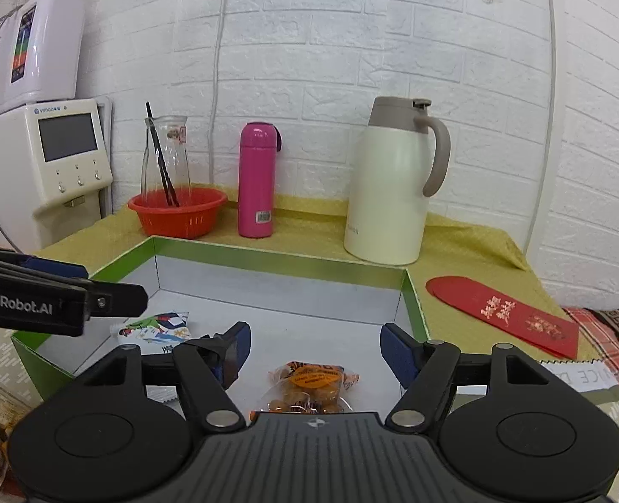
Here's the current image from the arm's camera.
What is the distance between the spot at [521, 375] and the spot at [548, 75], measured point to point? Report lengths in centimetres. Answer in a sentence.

My estimate is 65.0 centimeters.

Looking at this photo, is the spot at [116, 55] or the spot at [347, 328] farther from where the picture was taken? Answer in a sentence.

The spot at [116, 55] is the farther one.

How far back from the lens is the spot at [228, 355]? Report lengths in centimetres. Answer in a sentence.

That's 10.2 centimeters.

